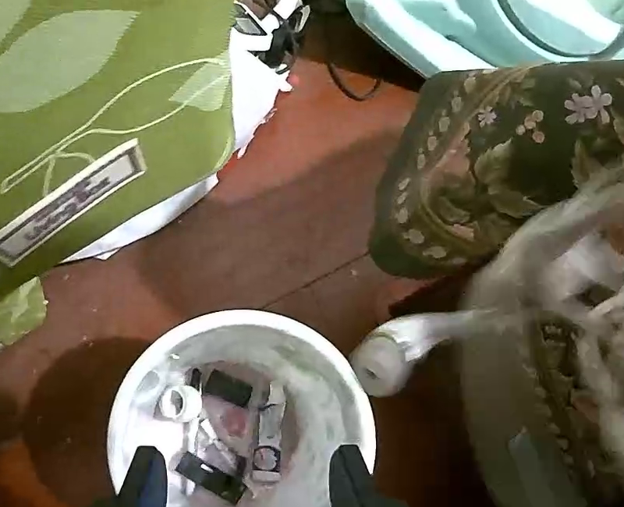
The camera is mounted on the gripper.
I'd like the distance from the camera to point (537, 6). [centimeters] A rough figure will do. 57 cm
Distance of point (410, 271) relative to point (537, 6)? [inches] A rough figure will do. 20 in
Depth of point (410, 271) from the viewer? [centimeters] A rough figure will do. 33 cm
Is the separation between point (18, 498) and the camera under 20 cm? no
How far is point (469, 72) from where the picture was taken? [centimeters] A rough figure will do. 29 cm
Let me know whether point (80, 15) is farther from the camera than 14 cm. no
